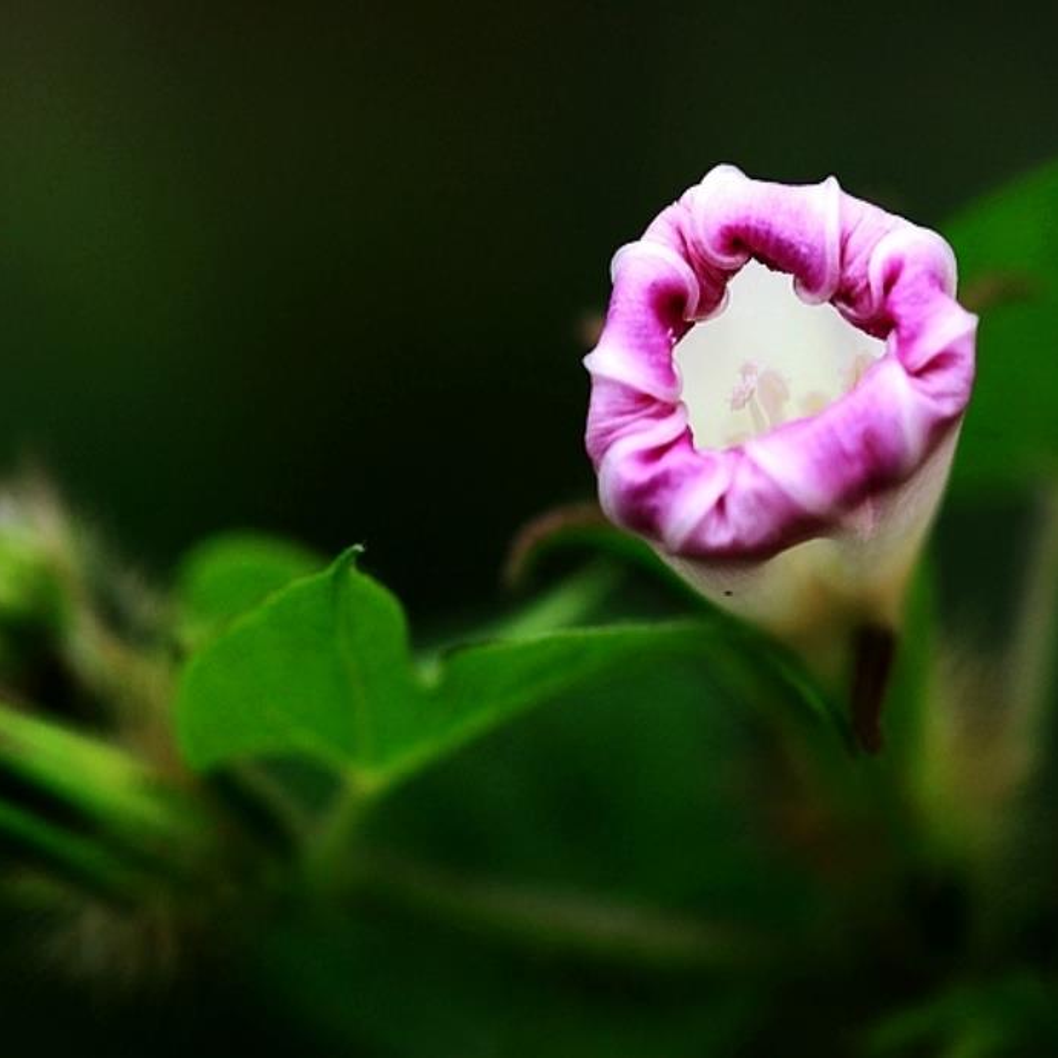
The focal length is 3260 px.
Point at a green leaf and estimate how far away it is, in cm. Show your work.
Position in the image: (373, 678)
Edge pixels: (180, 696), (713, 637)
Span in pixels = sqrt((713 - 180)^2 + (696 - 637)^2) = 536 px
Actual span ≈ 3.9 cm
Distance from the camera = focal length * actual span / span in pixels = 3260 * 3.9 / 536 = 23.7 cm
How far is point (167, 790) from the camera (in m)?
0.260
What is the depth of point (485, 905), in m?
0.288
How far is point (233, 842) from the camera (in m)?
0.264
